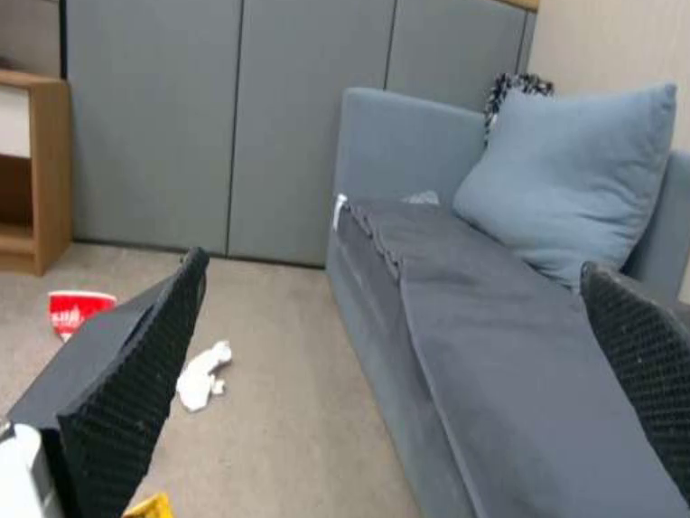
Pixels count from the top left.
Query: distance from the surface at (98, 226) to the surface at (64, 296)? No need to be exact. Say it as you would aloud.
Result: Two feet
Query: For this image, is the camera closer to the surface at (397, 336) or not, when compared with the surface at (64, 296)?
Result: Yes
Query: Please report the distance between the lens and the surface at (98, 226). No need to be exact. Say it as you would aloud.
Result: Five feet
